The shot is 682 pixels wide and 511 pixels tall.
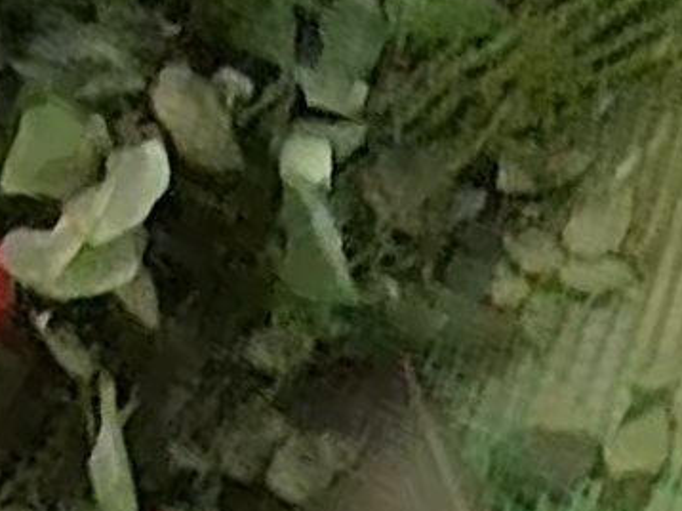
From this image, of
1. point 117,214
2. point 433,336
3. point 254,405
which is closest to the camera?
point 117,214

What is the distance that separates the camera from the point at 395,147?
2.650 feet

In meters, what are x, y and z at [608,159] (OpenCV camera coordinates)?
(0.169, -0.060, 0.904)

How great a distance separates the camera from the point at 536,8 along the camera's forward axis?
0.905m

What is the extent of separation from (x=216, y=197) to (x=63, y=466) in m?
0.145

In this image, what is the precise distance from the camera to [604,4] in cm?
93.6

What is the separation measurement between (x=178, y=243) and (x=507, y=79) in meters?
0.284

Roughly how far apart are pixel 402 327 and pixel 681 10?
0.338 m

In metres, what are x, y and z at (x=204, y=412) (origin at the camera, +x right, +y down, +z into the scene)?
(-0.064, 0.074, 0.710)

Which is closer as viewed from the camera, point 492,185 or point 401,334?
point 401,334

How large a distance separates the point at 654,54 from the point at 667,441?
311mm

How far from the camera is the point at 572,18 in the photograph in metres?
0.924

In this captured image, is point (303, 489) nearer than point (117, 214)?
No

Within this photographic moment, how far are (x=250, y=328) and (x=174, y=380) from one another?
51 mm

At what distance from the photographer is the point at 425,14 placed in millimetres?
812

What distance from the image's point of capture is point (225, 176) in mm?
718

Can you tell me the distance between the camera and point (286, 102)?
736 mm

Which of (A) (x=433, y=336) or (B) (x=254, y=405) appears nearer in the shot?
(B) (x=254, y=405)

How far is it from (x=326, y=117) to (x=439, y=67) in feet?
0.413

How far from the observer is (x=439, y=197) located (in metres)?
0.854

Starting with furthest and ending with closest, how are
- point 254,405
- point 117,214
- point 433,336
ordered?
point 433,336
point 254,405
point 117,214

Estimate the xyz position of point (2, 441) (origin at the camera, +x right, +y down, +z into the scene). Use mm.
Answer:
(-144, 79, 648)

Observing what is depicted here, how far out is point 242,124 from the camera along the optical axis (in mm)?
723
